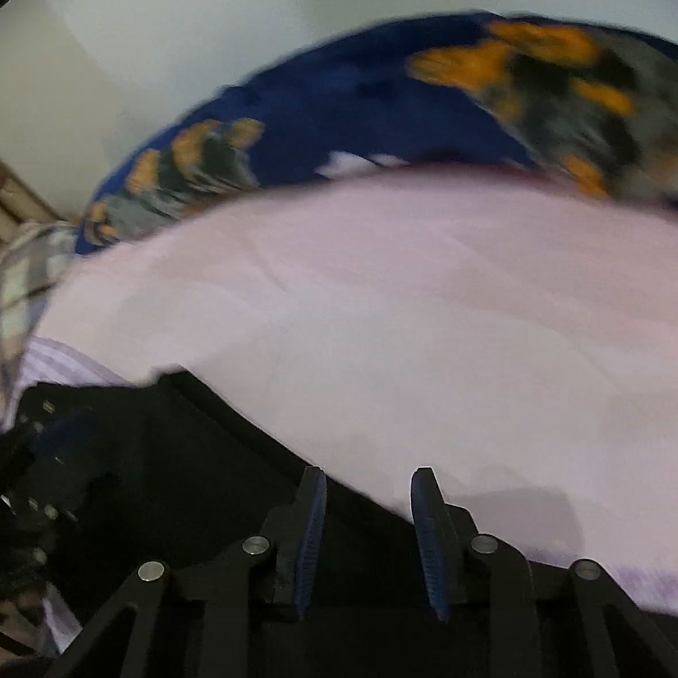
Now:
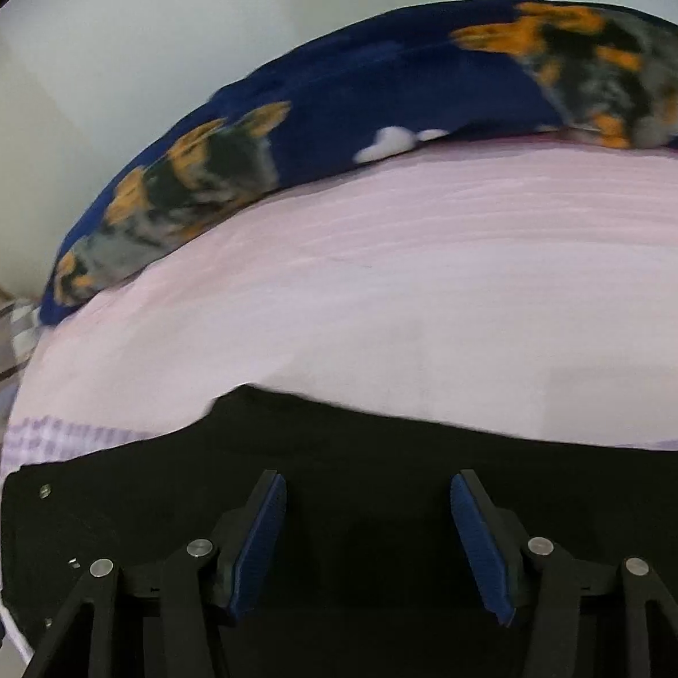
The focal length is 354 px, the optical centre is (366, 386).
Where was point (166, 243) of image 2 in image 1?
[173, 215]
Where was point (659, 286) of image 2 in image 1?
[520, 376]
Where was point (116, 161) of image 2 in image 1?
[148, 120]
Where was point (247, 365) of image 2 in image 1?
[192, 353]
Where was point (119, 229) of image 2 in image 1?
[136, 197]
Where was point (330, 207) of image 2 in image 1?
[290, 219]
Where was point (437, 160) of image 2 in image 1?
[398, 186]
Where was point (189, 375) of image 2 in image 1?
[159, 347]
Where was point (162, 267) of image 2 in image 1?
[168, 236]
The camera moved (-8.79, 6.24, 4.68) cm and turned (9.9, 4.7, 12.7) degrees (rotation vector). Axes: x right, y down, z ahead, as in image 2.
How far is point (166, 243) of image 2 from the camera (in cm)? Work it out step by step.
Match in image 1: (173, 215)
Lens distortion: too large to triangulate
Depth: about 30.6 cm
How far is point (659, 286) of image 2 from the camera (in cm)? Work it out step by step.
Match in image 1: (520, 376)
Lens distortion: too large to triangulate
Depth: about 13.4 cm
